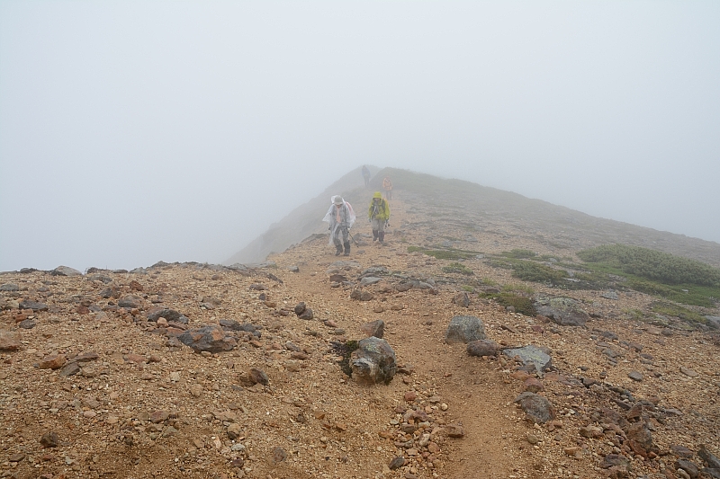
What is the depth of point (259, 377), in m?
6.09
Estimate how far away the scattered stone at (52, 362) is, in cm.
522.7
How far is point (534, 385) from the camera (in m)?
6.59
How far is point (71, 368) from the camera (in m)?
5.19
